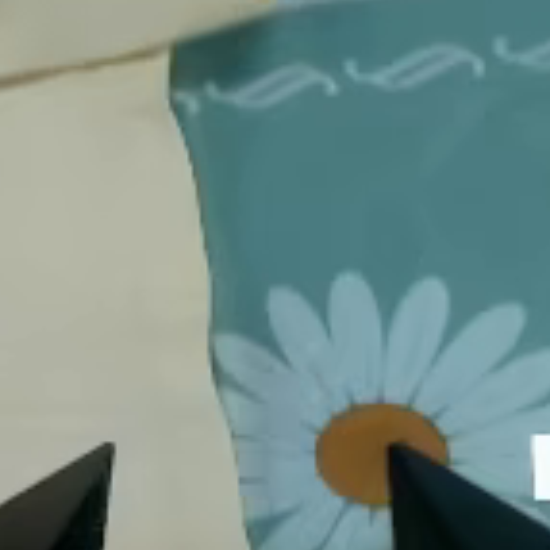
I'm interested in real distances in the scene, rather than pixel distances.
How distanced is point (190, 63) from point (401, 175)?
0.062 meters

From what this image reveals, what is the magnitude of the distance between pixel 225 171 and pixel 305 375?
0.065m

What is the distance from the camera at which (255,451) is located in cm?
26.9

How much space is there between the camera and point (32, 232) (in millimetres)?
251

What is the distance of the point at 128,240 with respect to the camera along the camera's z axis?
0.814ft

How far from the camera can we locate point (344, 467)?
26.6 centimetres

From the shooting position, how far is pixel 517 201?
0.763 feet

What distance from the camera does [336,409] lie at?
0.855 ft

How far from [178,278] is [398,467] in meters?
0.093

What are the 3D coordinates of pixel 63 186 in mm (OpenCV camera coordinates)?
(-59, -25, 244)

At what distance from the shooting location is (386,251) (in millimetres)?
241

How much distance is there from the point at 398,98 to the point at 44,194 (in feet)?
0.329

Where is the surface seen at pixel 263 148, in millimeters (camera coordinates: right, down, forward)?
(-3, -34, 234)

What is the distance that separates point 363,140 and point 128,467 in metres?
0.128

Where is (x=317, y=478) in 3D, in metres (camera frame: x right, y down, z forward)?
(0.013, 0.062, 0.269)

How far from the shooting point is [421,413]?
258 millimetres

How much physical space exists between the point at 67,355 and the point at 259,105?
0.097 meters

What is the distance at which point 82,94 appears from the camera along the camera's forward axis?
0.233 meters
